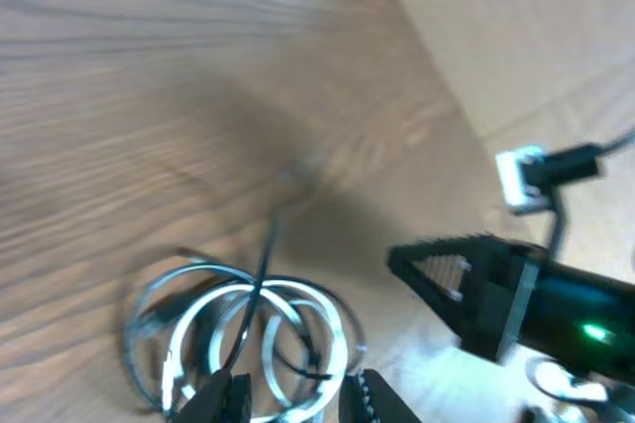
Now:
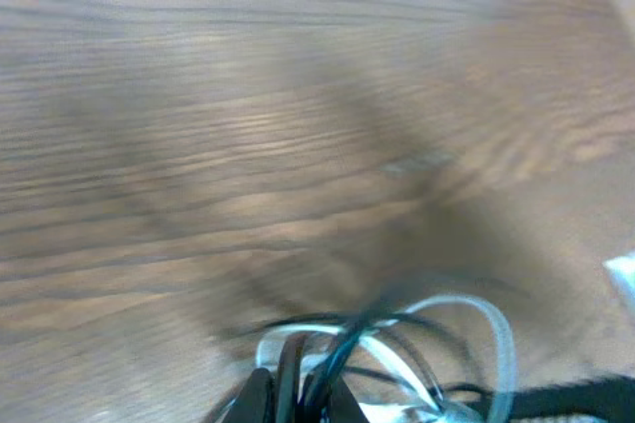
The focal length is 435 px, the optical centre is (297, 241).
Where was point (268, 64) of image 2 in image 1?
[161, 91]
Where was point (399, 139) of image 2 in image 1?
[284, 148]
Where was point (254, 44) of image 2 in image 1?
[142, 72]
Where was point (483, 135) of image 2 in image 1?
[344, 135]
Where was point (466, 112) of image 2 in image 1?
[327, 117]
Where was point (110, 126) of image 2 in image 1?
[22, 174]
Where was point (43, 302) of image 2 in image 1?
[4, 373]
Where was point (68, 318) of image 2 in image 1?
[37, 382]
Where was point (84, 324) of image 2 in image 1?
[55, 384]
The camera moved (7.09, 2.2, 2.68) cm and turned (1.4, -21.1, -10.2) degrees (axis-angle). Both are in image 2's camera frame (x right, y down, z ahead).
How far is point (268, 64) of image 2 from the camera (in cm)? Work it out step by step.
In image 1: (161, 91)
Lens distortion: small
Without the rotation = (161, 91) rotated by (-1.4, 21.1, 10.2) degrees = (351, 101)
Disparity in x = 351 - 268 = 83 px
Pixels from centre = 351 - 297 = 54 px
Depth = (focal length × move right - pixels from centre × move ahead) / disparity = (435 × 7.09 - 54 × 2.68) / 83 = (3084.15 - 144.72) / 83 = 2939.43 / 83 = 35.4 cm
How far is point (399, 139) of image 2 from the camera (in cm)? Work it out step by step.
In image 1: (284, 148)
Lens distortion: small
Without the rotation = (284, 148) rotated by (-1.4, 21.1, 10.2) degrees = (466, 167)
Disparity in x = 466 - 399 = 67 px
Pixels from centre = 466 - 297 = 169 px
Depth = (focal length × move right - pixels from centre × move ahead) / disparity = (435 × 7.09 - 169 × 2.68) / 67 = (3084.15 - 452.92) / 67 = 2631.23 / 67 = 39.3 cm
